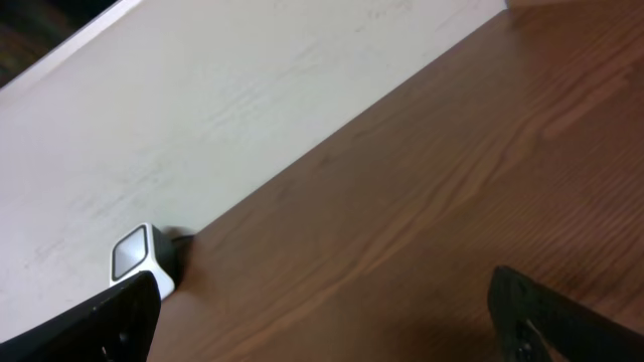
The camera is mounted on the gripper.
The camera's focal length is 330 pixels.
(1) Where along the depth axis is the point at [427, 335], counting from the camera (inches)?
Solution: The point at [427, 335] sits about 9.5 inches away.
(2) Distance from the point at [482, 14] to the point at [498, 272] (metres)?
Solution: They're about 0.667 metres apart.
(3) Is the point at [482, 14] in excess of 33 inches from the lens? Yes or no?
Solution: no
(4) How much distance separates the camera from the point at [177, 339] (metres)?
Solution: 0.410 metres or so.
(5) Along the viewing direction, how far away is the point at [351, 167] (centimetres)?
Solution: The camera is 49.0 centimetres from the point at [351, 167].
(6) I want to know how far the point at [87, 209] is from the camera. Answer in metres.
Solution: Somewhere near 0.563 metres.
